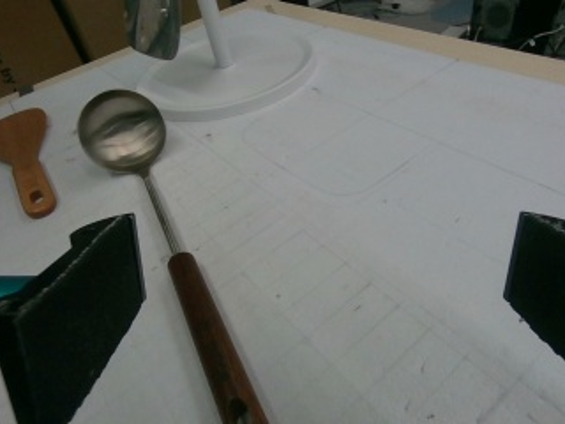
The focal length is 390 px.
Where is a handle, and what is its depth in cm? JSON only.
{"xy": [239, 407], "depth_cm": 15.9}
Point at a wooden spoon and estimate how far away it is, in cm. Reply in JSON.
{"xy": [11, 140], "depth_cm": 40.3}
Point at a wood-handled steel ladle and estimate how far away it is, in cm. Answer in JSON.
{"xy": [122, 124], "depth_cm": 32.2}
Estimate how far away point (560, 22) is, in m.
1.400
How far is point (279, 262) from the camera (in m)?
0.235
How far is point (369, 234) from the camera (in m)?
0.240
